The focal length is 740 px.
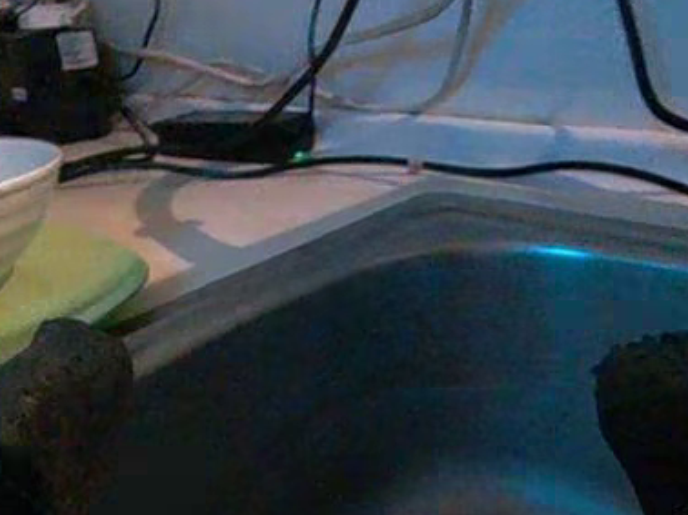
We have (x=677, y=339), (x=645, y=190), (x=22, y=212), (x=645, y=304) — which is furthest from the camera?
(x=645, y=190)

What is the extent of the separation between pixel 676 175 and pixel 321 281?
0.22 m

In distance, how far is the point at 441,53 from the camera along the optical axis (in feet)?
1.69

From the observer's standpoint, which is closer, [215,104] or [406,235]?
[406,235]

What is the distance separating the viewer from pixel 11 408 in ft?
0.23

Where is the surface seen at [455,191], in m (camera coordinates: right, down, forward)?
(0.073, -0.042, 0.484)

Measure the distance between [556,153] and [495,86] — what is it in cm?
6.2

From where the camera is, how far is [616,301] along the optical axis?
0.38 m

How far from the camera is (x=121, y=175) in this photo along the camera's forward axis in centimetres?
58.5

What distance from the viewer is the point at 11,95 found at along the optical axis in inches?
27.21

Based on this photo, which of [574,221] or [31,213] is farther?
[574,221]

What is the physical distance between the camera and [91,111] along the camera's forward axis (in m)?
0.72

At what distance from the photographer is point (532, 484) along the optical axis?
420 mm

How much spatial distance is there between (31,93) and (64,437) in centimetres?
68.4

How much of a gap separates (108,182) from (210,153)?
85 mm

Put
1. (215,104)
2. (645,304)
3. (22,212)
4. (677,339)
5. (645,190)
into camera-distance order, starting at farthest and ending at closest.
1. (215,104)
2. (645,190)
3. (645,304)
4. (22,212)
5. (677,339)

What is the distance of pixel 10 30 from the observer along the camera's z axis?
707 mm

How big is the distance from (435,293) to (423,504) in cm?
12.4

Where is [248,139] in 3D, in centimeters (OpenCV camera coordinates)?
(-7.6, -9.3, 58.6)

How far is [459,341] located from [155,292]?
169 millimetres

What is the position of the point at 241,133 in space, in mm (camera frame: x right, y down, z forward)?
(-82, -98, 587)

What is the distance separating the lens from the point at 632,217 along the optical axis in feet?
1.37

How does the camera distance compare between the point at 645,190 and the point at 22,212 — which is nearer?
the point at 22,212
